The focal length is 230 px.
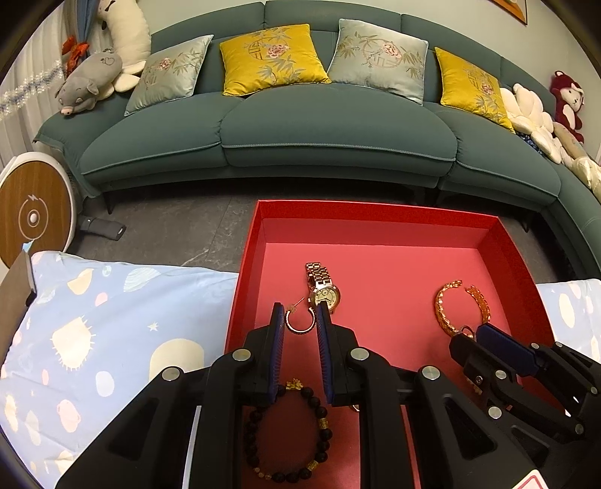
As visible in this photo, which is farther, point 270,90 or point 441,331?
point 270,90

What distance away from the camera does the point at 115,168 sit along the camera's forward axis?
59.3 centimetres

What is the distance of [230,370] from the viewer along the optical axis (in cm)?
6.7

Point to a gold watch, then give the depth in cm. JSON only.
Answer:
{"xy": [323, 291], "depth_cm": 16.5}

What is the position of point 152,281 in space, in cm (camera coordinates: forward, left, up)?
(18.1, 13.7, -2.6)

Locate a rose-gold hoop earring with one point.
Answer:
(299, 320)

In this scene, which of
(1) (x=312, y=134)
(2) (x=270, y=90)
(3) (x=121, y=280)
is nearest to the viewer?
(3) (x=121, y=280)

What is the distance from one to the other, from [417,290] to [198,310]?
0.599 ft

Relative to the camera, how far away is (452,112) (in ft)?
2.09

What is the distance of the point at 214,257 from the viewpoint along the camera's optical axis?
0.70 m

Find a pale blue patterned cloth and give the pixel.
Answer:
(94, 327)

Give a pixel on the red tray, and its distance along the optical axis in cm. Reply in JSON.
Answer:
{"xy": [375, 216], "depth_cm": 18.7}

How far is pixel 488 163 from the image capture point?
52.4cm

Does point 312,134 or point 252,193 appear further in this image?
point 252,193

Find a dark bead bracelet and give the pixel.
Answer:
[289,432]

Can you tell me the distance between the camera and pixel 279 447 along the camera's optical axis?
106 mm

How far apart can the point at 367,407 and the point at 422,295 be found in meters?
0.15

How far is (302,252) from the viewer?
0.21 metres

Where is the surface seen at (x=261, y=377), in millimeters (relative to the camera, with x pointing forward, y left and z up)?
(69, 14, -42)

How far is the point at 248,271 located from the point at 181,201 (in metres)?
0.93

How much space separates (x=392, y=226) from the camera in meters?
0.19

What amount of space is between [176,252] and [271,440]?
74.4cm
